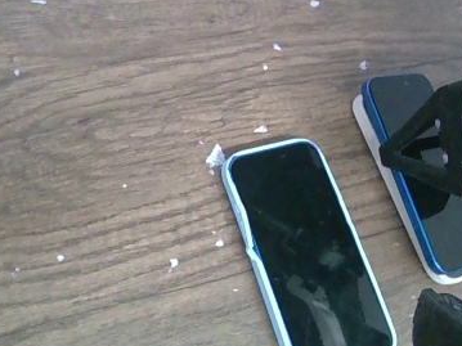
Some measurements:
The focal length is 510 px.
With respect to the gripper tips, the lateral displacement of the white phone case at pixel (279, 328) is 6.2cm to the right.
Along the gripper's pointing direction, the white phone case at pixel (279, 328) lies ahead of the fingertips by 15.6cm.
